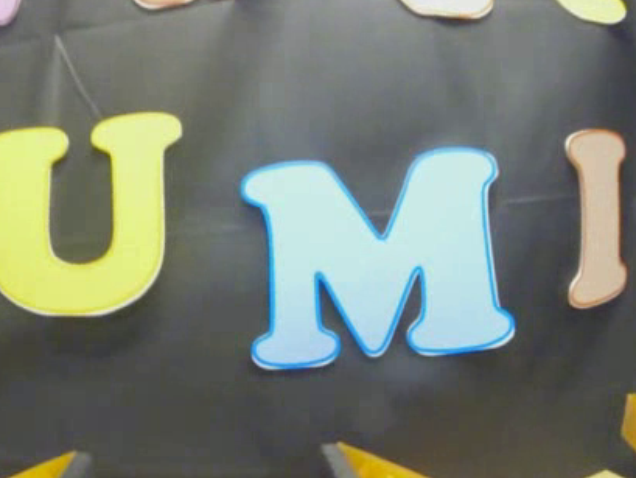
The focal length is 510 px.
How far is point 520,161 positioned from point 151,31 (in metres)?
0.697

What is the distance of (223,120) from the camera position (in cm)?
75.2

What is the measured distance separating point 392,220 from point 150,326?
40.5 centimetres

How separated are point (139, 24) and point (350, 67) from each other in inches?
15.56

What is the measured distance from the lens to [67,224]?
718mm

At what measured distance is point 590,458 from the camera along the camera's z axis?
2.591 ft

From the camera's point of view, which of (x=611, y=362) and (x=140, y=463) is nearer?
(x=140, y=463)

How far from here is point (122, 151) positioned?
2.401 ft

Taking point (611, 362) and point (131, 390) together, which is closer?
point (131, 390)

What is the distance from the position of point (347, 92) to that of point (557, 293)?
520 mm

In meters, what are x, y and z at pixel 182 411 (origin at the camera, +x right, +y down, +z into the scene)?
(-0.191, 0.297, 0.677)

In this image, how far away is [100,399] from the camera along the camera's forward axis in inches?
26.19

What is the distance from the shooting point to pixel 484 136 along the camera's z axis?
2.602ft

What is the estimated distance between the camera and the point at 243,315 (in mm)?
709

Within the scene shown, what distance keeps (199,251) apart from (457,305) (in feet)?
1.331

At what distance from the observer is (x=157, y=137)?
2.428 feet

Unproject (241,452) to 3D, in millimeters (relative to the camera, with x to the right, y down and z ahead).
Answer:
(-100, 367, 676)

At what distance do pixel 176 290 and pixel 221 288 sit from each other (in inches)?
2.67

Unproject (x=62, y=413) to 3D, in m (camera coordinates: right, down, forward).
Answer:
(-0.385, 0.319, 0.654)

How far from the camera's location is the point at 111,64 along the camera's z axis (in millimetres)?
762
